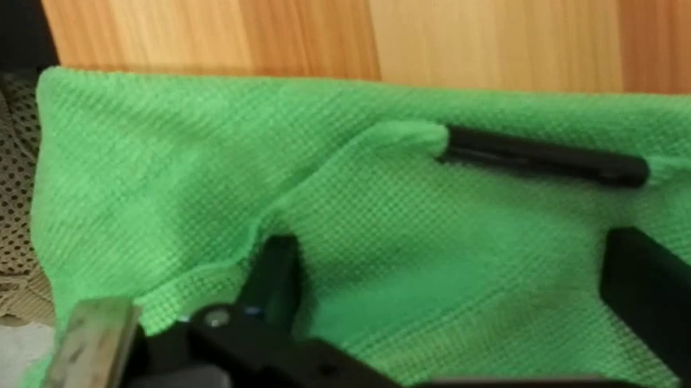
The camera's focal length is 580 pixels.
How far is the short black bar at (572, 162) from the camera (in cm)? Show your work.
Physical size ≈ 5.2 cm
Endpoints: (448, 143), (649, 174)
Size in pixels = sqrt((649 - 448)^2 + (174 - 143)^2) = 203 px
Distance = focal length * physical size / size in pixels = 580 * 5.2 / 203 = 14.9 cm
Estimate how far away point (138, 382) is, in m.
0.091
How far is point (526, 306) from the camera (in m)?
0.160
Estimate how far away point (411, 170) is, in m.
0.153
